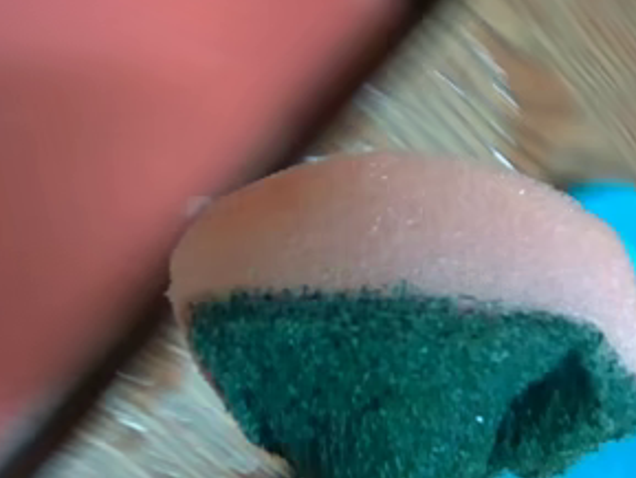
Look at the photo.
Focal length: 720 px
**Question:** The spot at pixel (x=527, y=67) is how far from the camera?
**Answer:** Depth: 284 mm.

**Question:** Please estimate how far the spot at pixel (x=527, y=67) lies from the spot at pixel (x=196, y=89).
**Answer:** It's about 135 mm.

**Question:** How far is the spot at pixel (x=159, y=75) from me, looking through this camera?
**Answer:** That's 231 mm.

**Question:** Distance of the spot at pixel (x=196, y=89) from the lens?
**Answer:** Looks like 235 mm.

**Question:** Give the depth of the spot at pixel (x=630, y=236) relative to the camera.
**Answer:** It's roughly 299 mm from the lens.

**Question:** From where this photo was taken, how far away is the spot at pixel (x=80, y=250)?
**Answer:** That's 230 mm.

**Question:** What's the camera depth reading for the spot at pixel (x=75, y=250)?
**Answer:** Roughly 229 mm from the viewpoint.

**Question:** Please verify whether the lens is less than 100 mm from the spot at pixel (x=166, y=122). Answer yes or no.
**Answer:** no

